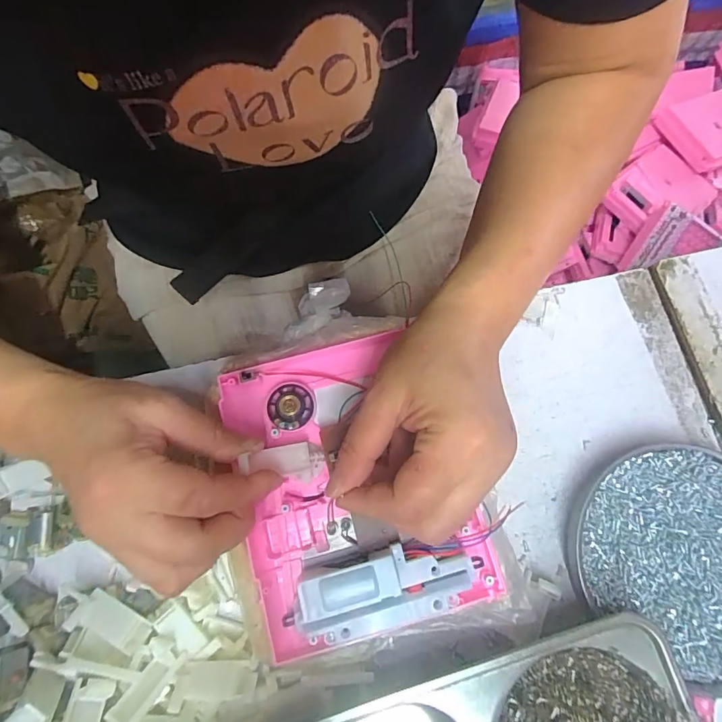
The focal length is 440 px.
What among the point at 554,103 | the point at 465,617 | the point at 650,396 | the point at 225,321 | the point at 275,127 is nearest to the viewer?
the point at 275,127

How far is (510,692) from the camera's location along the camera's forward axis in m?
0.235

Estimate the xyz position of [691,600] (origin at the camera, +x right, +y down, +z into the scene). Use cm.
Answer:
(19.8, 14.3, 26.5)

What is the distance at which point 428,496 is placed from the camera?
0.196 meters

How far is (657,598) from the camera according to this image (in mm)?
267

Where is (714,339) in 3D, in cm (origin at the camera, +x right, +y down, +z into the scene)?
(25.5, -1.5, 31.9)

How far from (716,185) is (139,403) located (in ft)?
3.132

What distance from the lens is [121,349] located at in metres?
0.959

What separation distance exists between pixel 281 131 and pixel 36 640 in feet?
1.035

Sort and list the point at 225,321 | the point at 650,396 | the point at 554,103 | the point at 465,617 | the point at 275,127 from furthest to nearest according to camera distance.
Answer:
the point at 225,321 > the point at 650,396 > the point at 554,103 > the point at 465,617 > the point at 275,127

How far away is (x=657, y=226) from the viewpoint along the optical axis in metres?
0.660

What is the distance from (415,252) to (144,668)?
14.28 inches

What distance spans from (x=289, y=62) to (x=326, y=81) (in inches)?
0.88

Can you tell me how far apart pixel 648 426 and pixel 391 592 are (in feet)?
0.720

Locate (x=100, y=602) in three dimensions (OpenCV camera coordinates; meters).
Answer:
(-0.153, 0.142, 0.260)

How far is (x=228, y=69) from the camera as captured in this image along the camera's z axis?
18.1 cm

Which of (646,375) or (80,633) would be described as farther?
(646,375)

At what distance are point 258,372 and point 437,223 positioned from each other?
0.765 feet

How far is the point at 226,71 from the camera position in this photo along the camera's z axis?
7.14 inches

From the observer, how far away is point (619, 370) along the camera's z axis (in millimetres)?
321

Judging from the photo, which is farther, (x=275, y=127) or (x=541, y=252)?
(x=541, y=252)

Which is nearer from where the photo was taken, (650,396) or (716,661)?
(716,661)

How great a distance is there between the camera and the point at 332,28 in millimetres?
190
